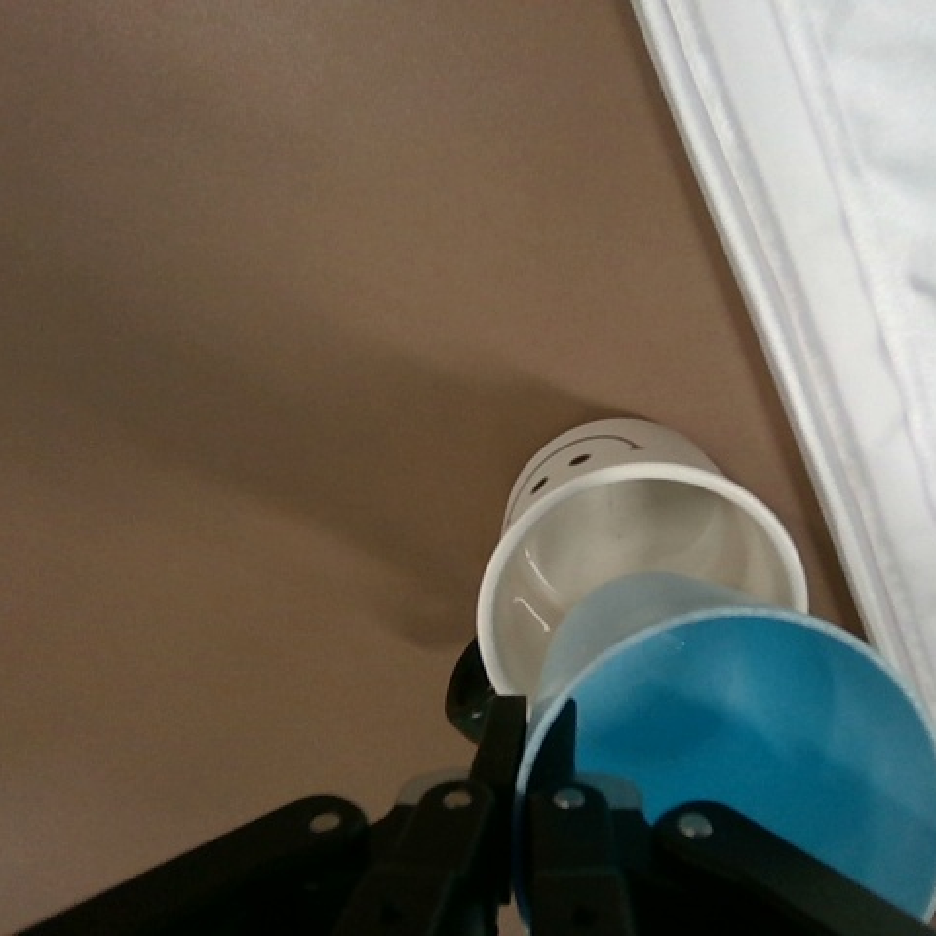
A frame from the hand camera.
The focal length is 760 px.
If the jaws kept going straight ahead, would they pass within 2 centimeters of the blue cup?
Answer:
no
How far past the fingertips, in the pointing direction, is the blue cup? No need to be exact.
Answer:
3 centimeters
